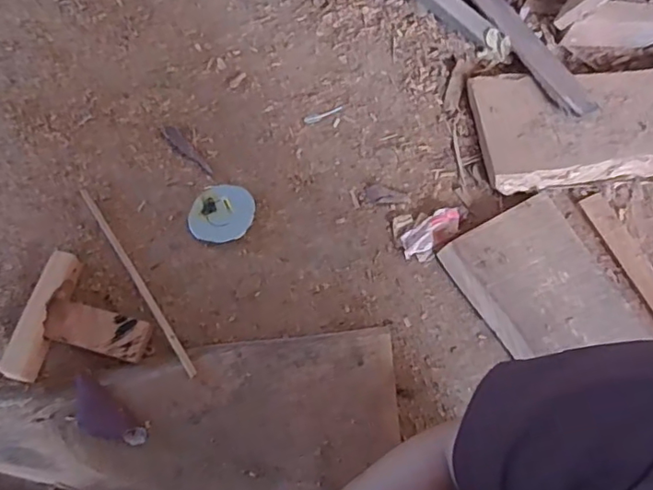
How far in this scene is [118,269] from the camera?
903 millimetres

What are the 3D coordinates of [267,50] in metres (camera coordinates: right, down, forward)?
(-0.114, -0.376, 1.084)

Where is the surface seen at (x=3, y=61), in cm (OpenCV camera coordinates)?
(-62.4, -35.5, 108.3)

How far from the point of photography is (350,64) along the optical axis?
106.4 centimetres

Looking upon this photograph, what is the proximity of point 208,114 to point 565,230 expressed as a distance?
2.120 feet

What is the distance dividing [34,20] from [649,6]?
1.179 metres

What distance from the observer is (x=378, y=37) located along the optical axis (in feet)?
3.544

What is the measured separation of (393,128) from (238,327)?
445 millimetres

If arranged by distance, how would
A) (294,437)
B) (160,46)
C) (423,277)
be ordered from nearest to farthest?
(294,437) → (423,277) → (160,46)

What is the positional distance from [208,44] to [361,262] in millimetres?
540

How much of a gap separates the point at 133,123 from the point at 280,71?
0.948ft

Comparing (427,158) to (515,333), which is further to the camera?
(427,158)

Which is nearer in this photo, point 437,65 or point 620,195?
point 620,195

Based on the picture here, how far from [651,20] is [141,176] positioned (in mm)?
961

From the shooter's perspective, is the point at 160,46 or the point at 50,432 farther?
the point at 160,46

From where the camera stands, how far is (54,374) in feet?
2.702

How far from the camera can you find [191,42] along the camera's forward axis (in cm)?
109.1

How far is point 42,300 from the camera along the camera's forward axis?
0.832 metres

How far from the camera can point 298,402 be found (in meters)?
0.781

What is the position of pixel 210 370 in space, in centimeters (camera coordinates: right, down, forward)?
(-16.5, 17.9, 80.0)

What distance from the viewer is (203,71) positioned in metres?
1.062

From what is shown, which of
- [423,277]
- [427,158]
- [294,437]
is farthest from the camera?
[427,158]

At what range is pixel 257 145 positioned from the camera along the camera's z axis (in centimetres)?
99.5
